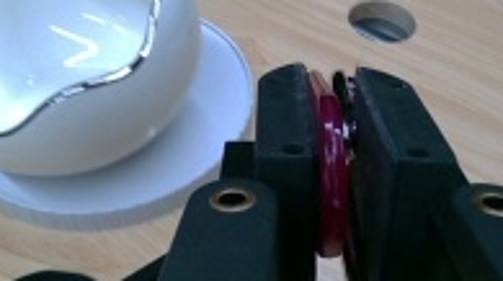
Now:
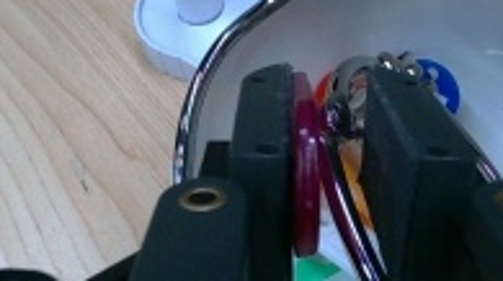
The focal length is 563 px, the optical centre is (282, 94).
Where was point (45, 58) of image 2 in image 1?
out of view
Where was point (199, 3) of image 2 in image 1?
out of view
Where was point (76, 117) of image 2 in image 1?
out of view
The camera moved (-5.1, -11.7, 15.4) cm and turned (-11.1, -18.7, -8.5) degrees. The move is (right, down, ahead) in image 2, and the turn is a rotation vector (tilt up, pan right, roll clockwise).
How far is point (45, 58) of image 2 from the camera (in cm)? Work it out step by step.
In image 1: out of view, so can't triangulate
Estimated depth ≈ 25.3 cm
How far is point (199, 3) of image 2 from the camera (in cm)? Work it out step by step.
In image 1: out of view, so can't triangulate
Estimated depth ≈ 22.8 cm
